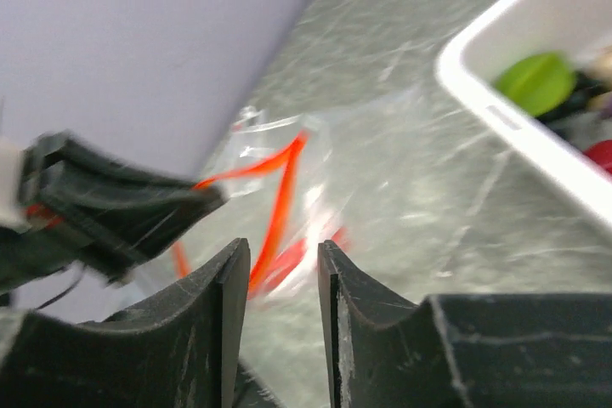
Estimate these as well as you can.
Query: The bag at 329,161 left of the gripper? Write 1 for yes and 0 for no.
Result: 0
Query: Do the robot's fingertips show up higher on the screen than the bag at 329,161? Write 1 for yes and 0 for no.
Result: 0.
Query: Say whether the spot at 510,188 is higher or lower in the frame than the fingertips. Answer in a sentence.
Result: In the frame, the spot at 510,188 appears higher than the fingertips.
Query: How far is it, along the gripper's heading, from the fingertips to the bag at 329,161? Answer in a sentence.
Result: Along where the gripper points, the separation between its tips and the bag at 329,161 is 13.6in.
